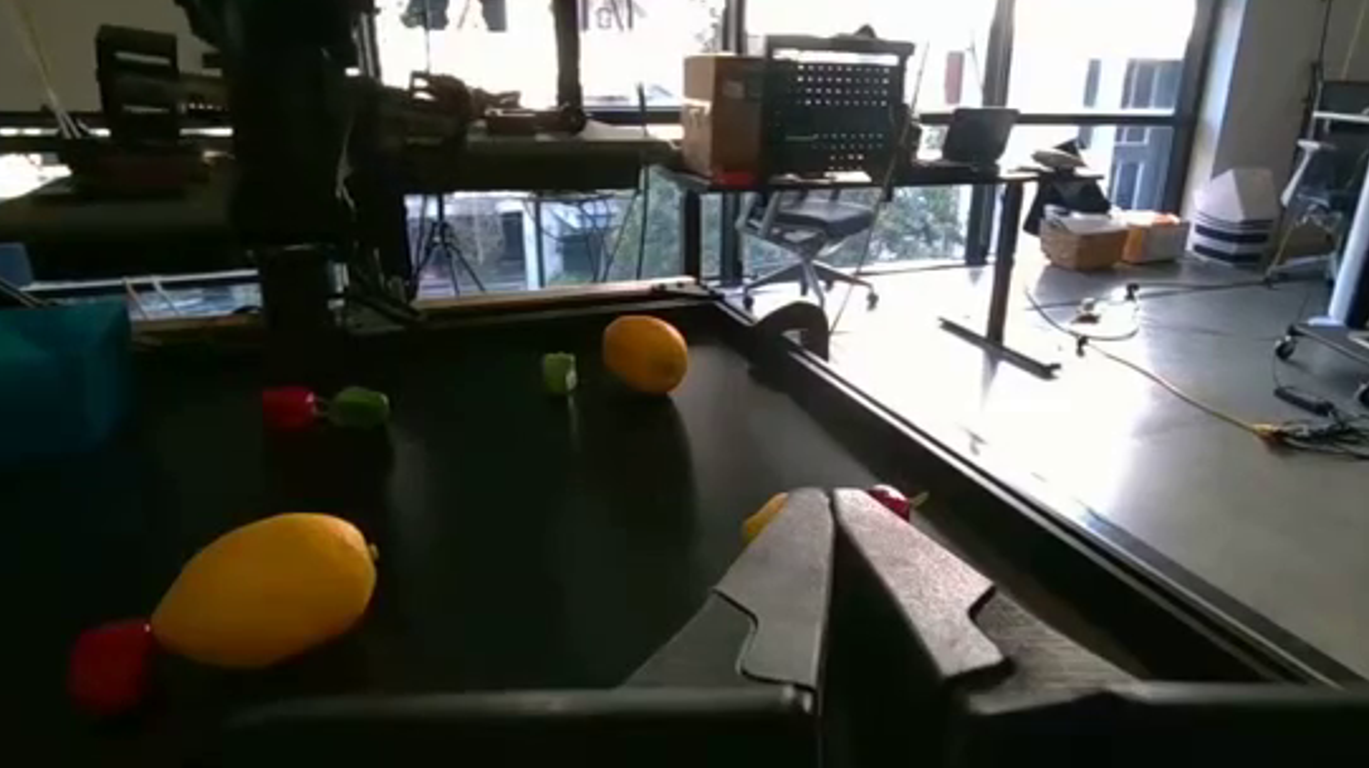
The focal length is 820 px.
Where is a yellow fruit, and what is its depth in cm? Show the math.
Location: (269, 594)
Endpoints: (237, 531), (288, 655)
Apparent size = sqrt((288 - 237)**2 + (655 - 531)**2) = 134 px
True size ~ 5.4 cm
Distance from the camera = focal length * true size / apparent size = 820 * 5.4 / 134 = 33.0 cm
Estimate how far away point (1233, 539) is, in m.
2.143
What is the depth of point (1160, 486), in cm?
242.2
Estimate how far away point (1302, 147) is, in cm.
458.6
